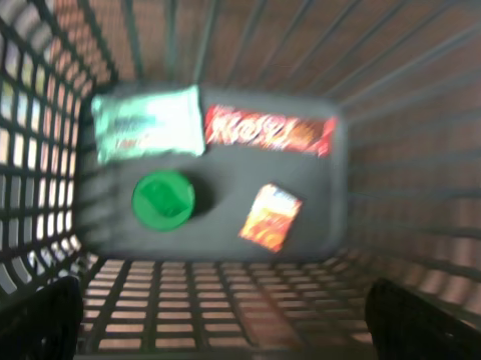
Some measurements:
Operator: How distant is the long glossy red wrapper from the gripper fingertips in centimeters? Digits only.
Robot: 35.6
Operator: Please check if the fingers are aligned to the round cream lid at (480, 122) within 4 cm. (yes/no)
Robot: Round cream lid not found
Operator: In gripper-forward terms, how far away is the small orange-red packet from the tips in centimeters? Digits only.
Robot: 28.0
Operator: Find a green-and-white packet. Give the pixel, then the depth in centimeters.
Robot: (145, 122), 39.8 cm
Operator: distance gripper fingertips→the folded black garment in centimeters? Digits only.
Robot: Folded black garment not visible
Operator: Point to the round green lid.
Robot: (163, 200)
